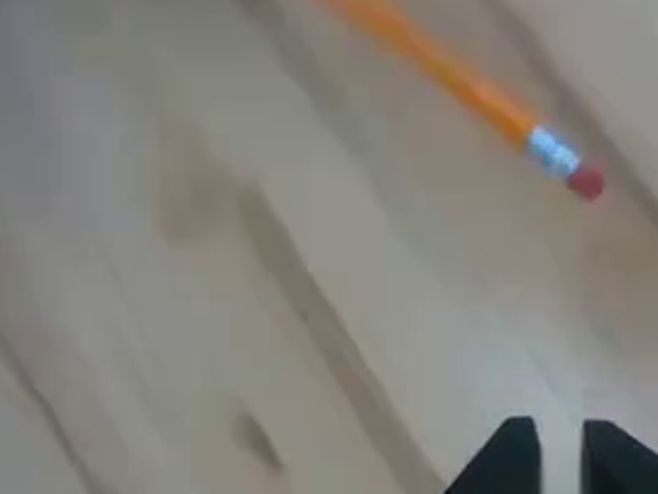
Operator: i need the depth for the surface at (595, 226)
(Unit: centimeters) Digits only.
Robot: 20.7
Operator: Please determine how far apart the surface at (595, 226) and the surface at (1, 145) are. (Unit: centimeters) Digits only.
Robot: 21.4
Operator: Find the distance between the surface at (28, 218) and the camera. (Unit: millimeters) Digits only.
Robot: 308
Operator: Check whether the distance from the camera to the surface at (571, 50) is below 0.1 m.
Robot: No.
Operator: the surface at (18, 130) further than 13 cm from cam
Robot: Yes.
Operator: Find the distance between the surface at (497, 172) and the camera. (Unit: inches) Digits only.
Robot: 8.7
